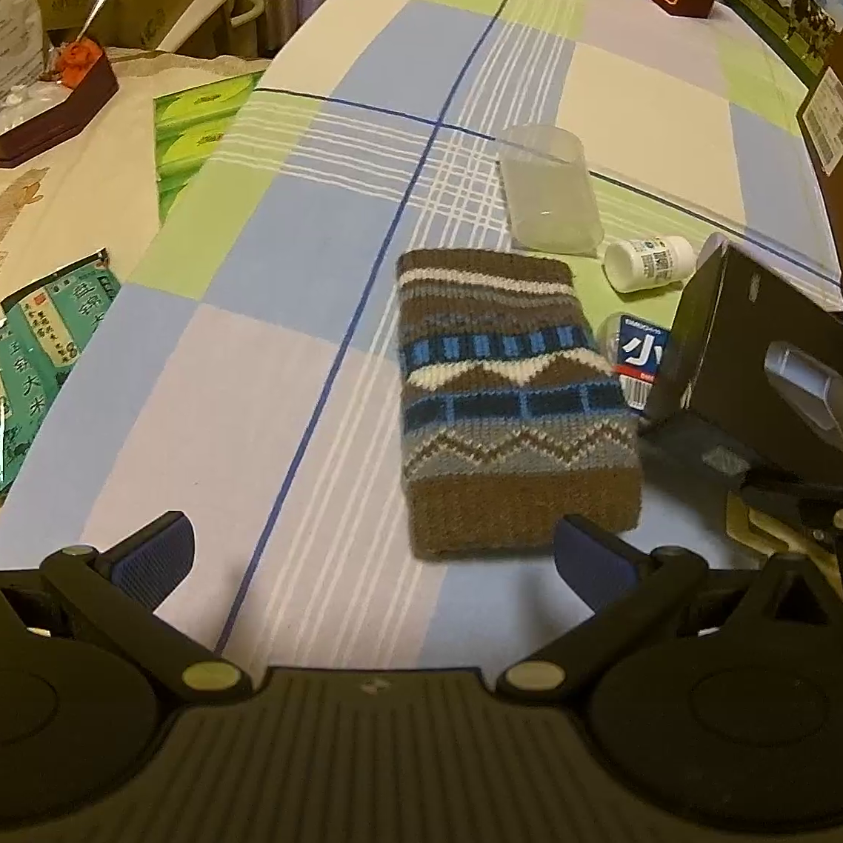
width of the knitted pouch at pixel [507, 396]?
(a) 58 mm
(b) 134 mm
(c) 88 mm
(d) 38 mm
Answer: c
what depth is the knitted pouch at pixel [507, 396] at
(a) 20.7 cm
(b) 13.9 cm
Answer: a
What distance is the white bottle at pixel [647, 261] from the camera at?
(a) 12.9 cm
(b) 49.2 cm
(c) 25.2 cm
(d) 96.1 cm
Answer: c
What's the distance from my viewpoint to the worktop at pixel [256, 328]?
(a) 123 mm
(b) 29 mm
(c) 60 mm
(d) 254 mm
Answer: d
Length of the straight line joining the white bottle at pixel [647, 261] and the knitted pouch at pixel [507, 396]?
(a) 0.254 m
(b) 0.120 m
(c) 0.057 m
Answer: b
